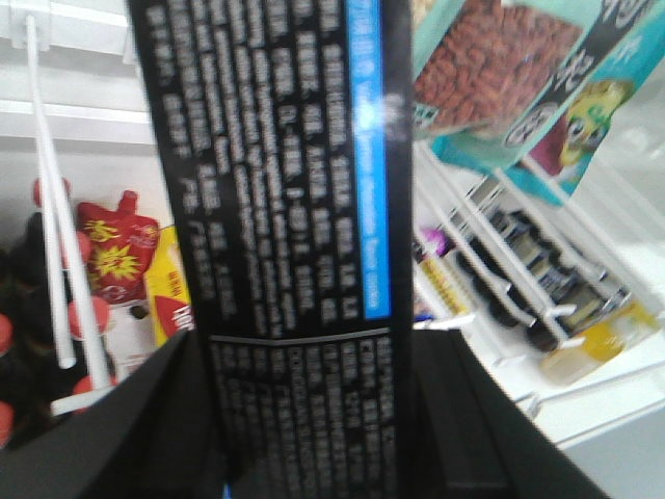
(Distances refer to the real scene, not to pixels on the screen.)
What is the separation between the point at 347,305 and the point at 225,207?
0.023 metres

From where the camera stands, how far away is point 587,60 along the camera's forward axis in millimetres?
244

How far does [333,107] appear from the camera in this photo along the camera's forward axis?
6.7 centimetres

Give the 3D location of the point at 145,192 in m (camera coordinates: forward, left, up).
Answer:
(0.593, 0.200, 0.042)

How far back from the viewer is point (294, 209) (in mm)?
74

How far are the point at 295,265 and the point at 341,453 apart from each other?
3.6 centimetres

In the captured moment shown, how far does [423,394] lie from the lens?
0.085 meters

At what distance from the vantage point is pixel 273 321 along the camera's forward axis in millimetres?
79

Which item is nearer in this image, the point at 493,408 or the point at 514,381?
the point at 493,408

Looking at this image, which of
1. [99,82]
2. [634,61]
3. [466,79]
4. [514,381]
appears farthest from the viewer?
[514,381]

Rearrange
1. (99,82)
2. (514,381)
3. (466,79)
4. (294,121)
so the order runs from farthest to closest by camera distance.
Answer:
(514,381) > (99,82) > (466,79) > (294,121)

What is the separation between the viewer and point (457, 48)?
217 millimetres

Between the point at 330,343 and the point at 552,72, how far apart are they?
21.3 cm

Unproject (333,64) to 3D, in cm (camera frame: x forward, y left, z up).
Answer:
(6.4, -0.2, 2.0)

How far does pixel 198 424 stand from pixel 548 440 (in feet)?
0.182

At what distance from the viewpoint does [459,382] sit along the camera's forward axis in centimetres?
8.8

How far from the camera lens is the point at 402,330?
7.6 centimetres

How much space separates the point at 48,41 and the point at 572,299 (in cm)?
91.8

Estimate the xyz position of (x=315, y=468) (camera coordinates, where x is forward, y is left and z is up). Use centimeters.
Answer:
(9.0, 0.1, -4.2)

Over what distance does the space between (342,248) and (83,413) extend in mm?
49

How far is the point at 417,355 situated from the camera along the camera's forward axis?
9.2 centimetres

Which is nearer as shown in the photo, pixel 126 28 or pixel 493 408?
pixel 493 408

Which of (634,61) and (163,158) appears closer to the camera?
(163,158)
